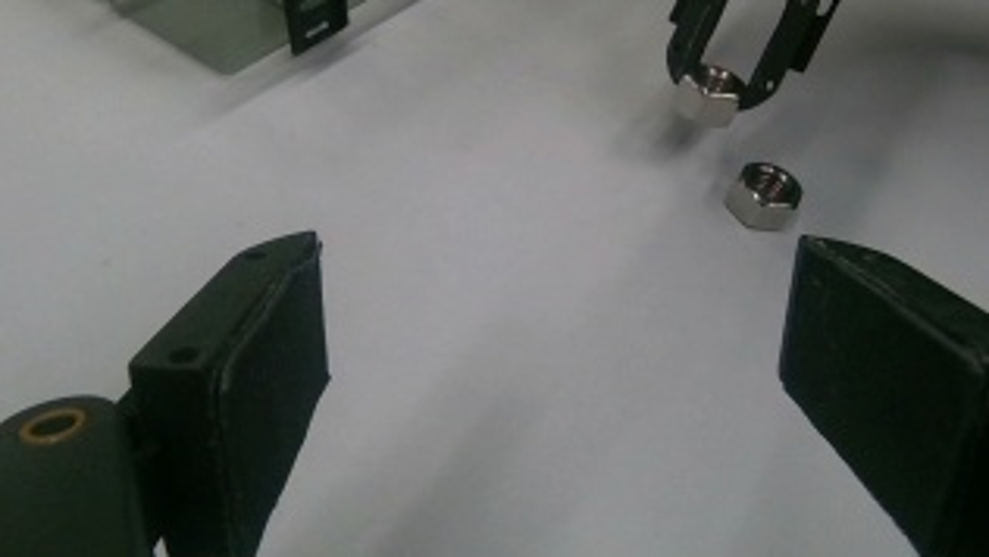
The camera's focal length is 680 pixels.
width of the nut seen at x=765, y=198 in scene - 2 cm
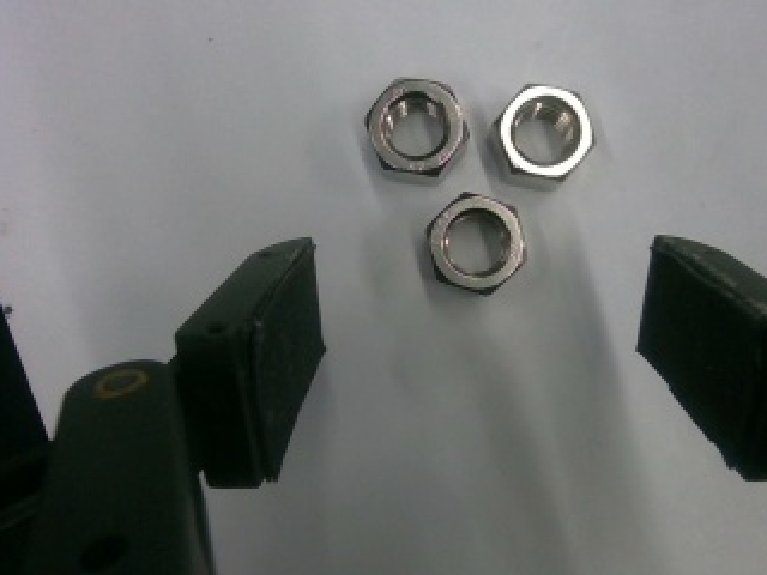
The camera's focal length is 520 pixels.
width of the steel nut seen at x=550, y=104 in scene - 2 cm
